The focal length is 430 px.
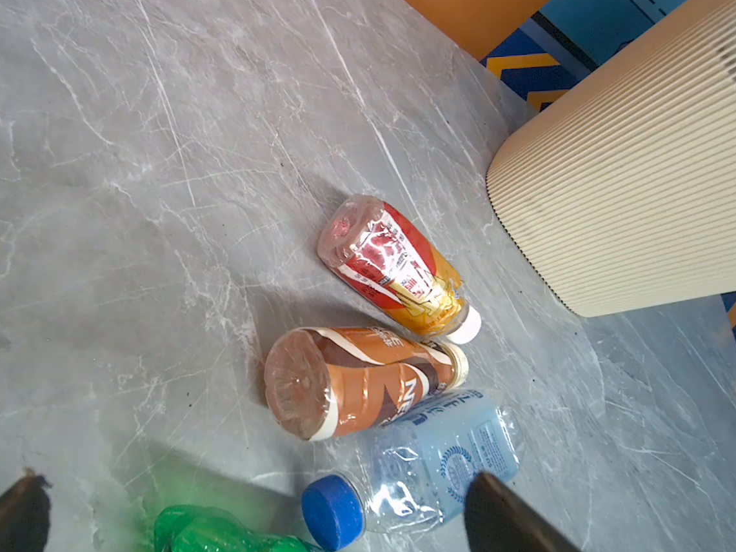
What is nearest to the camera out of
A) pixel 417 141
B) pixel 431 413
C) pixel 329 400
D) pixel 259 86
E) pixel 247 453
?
pixel 329 400

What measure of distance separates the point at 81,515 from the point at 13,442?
1.86 inches

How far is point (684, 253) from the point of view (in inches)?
17.74

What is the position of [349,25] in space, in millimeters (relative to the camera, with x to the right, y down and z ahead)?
(-23, -256, 471)

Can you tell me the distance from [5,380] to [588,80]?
1.893 feet

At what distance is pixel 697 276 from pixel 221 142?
1.389ft

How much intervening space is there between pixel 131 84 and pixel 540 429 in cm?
43.7

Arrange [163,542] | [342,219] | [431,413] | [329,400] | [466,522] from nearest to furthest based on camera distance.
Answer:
[466,522]
[163,542]
[329,400]
[431,413]
[342,219]

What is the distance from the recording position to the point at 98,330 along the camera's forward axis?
0.708 feet

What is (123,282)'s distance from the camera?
0.232 meters

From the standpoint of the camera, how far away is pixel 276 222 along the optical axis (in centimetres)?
32.1

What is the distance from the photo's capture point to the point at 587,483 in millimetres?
460

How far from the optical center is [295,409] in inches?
9.51

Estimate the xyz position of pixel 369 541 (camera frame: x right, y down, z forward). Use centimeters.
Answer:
(-0.3, 15.7, 29.3)

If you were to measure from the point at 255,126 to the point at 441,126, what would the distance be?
0.819 feet

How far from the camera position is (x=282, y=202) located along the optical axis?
1.089 feet

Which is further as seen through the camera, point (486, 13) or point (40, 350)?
point (486, 13)

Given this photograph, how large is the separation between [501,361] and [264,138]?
0.282 meters

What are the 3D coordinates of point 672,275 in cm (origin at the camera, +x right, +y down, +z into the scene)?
(26.0, -0.2, 47.0)

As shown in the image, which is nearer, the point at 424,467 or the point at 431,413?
the point at 424,467

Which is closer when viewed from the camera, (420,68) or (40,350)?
(40,350)

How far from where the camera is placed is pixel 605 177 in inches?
17.57

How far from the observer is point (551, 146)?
1.568 feet
